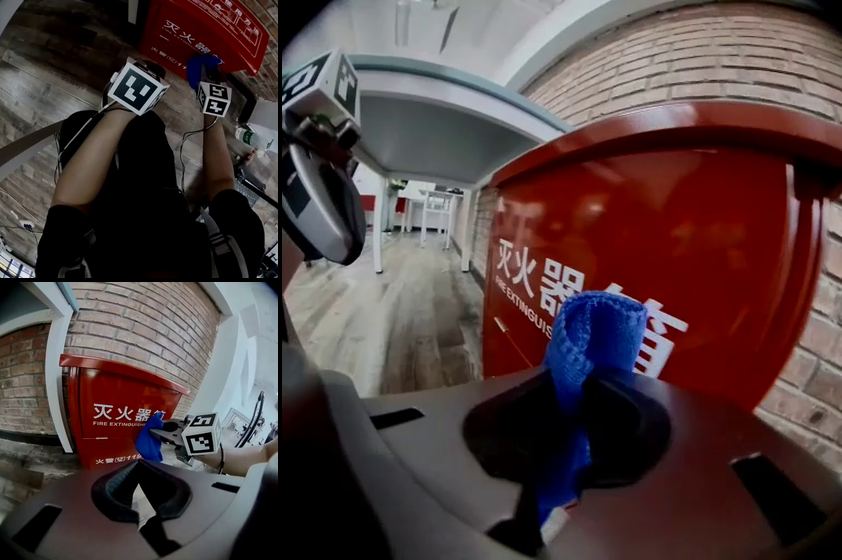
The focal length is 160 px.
Query: Does the cloth near (x=590, y=334) appear deeper in the image than point (x=526, y=305)?
Result: nope
Query: Compute the depth of point (x=641, y=198) in camera coordinates.
Result: about 7.2cm
Query: Relative to the camera, is point (x=507, y=340) nearer than point (x=606, y=334)?
Result: nope
Query: Work out how far point (x=469, y=175) is from point (x=606, y=334).
Result: about 123.0cm
Query: Point (x=474, y=274) is less than 300cm from camera, true?
Result: yep
Query: What's the depth to point (x=469, y=175)?
Result: about 88.9cm
Query: how far away is point (x=672, y=225) from the camera in this shot
Result: about 6.1cm
